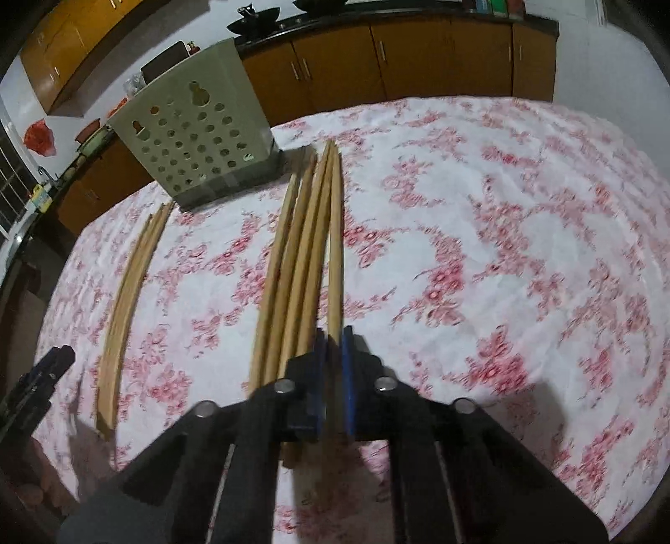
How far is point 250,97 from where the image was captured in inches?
7.06

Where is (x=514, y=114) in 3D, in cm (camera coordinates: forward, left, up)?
(22.6, -23.9, 20.9)

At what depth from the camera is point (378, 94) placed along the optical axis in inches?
43.36

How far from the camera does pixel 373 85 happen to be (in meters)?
1.06

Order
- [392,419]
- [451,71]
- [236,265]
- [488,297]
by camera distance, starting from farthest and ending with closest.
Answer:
[451,71]
[236,265]
[488,297]
[392,419]

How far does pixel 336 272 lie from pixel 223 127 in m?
0.16

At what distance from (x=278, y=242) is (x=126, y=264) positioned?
22.1cm

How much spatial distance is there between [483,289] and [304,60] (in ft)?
4.38

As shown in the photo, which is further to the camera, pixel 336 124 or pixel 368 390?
pixel 336 124

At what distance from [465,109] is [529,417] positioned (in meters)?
0.33

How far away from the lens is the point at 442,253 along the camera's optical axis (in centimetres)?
14.6

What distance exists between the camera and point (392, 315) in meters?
0.13

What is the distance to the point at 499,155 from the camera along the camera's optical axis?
0.610ft

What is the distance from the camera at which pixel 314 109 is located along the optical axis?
1.18 metres

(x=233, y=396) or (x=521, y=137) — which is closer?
(x=233, y=396)

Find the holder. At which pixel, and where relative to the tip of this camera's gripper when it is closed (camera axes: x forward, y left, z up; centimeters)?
(191, 126), offset (4.2, 12.4, 16.3)

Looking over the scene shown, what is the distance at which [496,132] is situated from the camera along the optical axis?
0.21 metres

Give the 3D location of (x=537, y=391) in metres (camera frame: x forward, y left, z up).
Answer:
(0.087, -0.101, -0.059)
